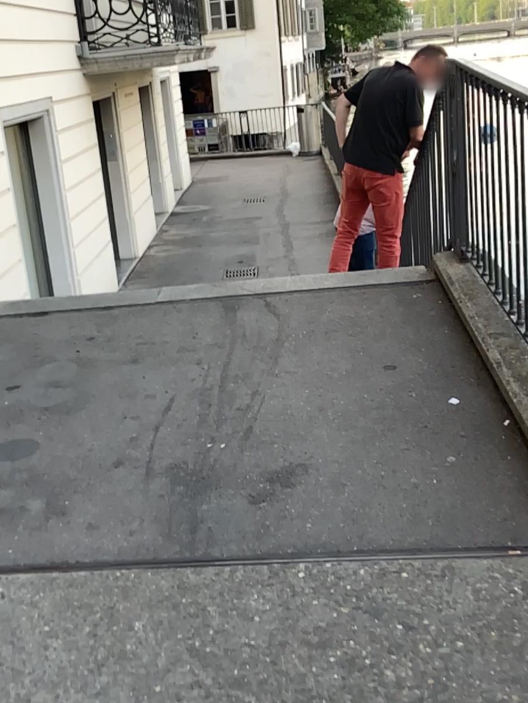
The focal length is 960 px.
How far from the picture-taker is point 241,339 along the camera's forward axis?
4.47 metres

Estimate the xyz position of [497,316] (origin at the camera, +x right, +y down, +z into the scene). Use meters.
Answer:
(0.96, -0.15, 3.97)

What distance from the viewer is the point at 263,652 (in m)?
2.39

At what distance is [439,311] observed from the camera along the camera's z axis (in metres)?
4.68

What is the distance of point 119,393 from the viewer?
399cm

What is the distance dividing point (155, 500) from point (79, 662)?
810 millimetres

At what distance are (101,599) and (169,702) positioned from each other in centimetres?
49

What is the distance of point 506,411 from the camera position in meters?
3.63

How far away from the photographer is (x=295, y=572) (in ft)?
8.97

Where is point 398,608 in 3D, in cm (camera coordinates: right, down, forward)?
(35, 67, 254)

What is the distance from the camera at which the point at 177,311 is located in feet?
16.1

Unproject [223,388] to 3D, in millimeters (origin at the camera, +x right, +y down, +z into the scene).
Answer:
(-170, 152, 3955)

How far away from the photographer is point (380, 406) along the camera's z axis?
3.71 m

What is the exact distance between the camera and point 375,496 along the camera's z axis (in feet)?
10.2
